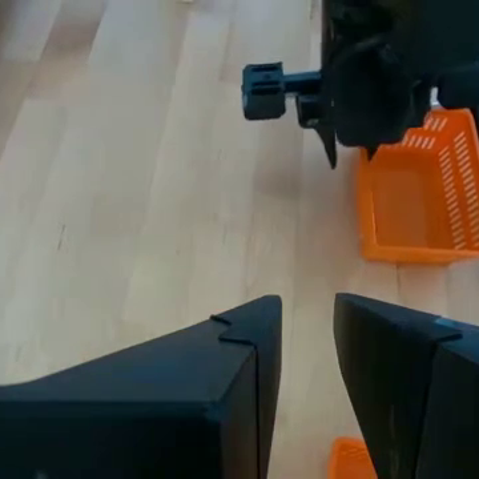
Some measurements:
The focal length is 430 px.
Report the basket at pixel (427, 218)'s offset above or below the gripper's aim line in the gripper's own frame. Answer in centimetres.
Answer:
down 7.8
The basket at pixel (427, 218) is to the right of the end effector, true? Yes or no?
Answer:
Yes.
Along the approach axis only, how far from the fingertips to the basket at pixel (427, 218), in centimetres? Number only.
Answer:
34.8
